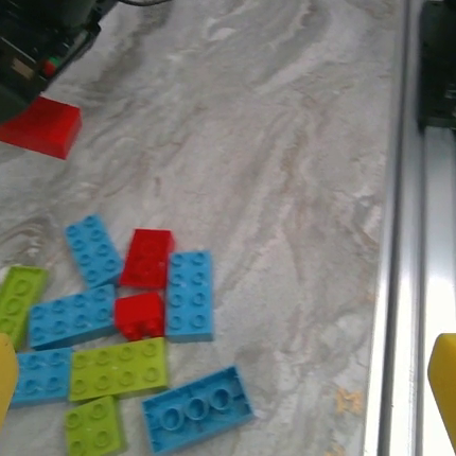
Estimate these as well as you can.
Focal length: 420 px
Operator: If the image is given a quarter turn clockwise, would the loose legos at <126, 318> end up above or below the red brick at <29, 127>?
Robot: below
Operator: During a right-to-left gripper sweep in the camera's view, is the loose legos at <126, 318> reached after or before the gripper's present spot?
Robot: after
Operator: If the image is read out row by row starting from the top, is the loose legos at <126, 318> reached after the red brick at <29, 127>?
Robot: yes
